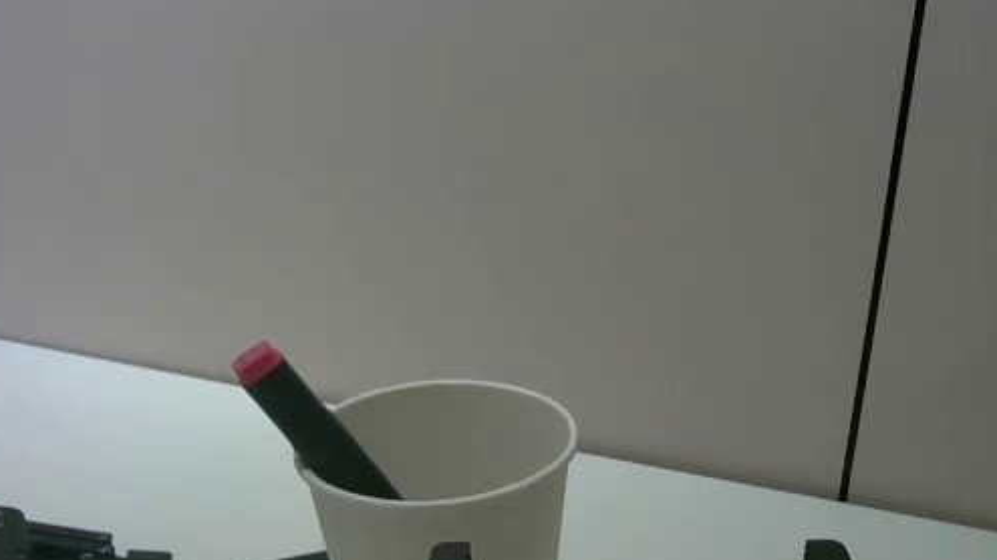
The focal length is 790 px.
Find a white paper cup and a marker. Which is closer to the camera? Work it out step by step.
White paper cup: at (474, 452), depth ~ 29.7 cm
Marker: at (317, 436), depth ~ 22.8 cm
Comparison: 22.8 < 29.7
Closer: marker
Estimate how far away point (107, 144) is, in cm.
52.8
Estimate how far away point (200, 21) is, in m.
0.467
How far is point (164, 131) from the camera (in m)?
0.508
